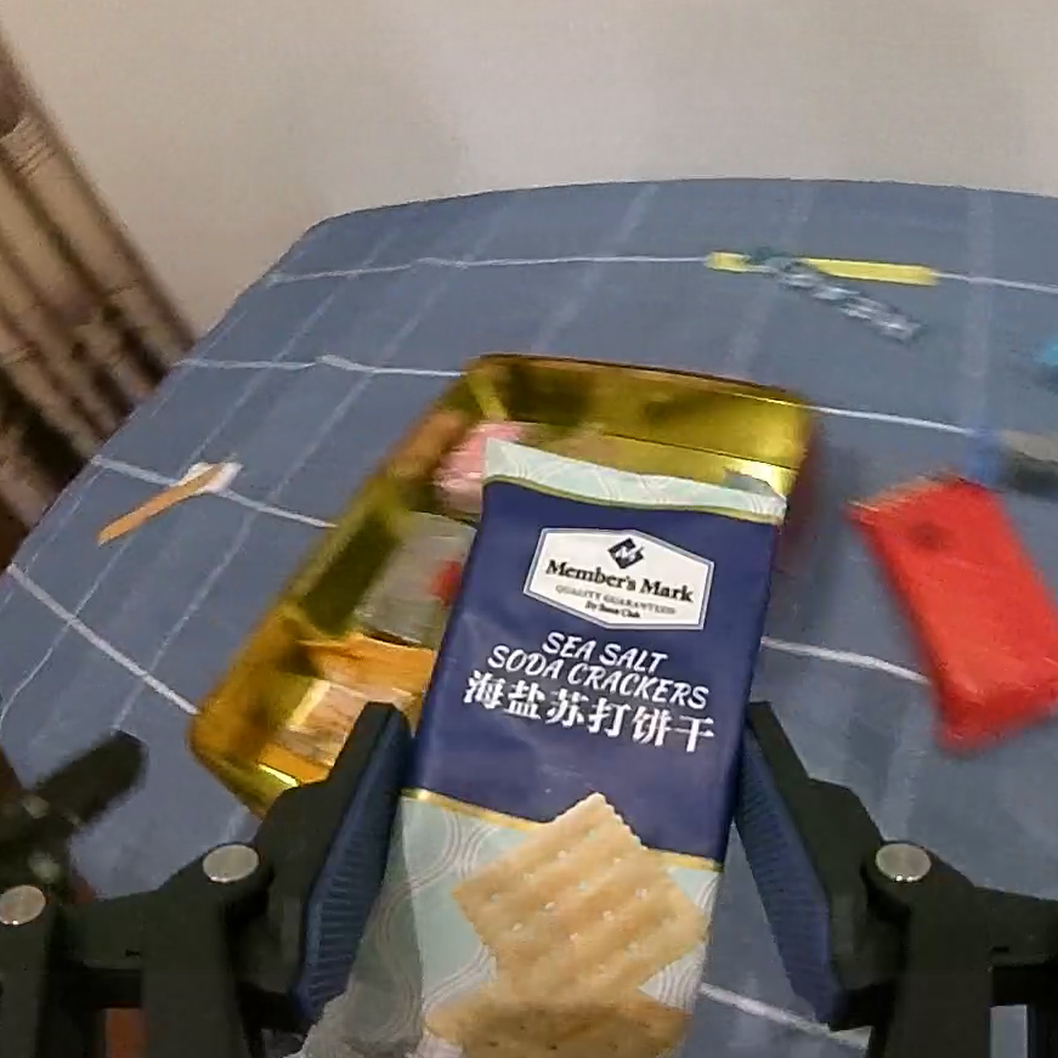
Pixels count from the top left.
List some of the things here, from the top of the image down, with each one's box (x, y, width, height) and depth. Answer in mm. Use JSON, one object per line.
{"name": "gold box", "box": [189, 355, 624, 456], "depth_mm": 325}
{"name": "clear plastic packet", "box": [353, 513, 122, 136], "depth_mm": 301}

